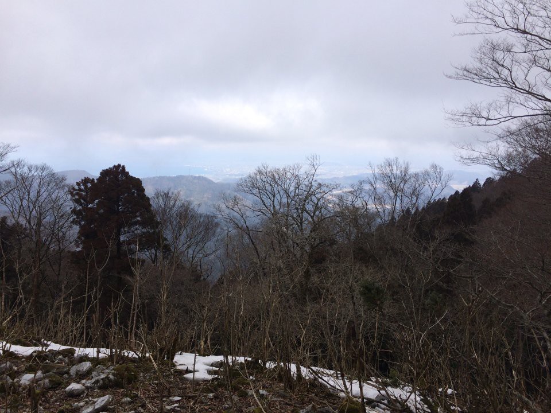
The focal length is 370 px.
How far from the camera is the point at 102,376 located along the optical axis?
4070 mm

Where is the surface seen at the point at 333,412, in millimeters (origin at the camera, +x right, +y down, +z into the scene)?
(514, 1816, 3260)

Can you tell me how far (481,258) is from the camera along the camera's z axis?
12.4m

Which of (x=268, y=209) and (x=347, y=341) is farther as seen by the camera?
(x=268, y=209)

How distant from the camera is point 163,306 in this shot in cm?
351

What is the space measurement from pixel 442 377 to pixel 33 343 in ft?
19.1

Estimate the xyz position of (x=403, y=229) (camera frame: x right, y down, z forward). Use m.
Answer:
(9.00, 1.59, 25.91)

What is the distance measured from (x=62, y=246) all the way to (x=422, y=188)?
1101 inches

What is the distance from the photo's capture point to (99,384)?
13.0ft

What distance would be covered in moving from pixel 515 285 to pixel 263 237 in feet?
33.0

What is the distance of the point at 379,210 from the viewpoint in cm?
2947

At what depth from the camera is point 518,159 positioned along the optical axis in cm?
975

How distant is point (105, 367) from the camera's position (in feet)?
14.3

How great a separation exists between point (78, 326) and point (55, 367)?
7.86 ft

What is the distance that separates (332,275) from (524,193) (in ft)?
26.1

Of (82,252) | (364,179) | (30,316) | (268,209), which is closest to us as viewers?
(30,316)

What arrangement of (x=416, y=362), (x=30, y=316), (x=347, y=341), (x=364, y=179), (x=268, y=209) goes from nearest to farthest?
(x=416, y=362) → (x=347, y=341) → (x=30, y=316) → (x=268, y=209) → (x=364, y=179)

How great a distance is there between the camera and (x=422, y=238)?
80.6ft

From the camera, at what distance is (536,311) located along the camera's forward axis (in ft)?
26.9

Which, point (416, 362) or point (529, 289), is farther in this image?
point (529, 289)

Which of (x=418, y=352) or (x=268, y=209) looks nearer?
(x=418, y=352)

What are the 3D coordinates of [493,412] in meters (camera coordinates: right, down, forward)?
(1.47, 1.38, 2.48)

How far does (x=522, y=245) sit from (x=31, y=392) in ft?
40.0
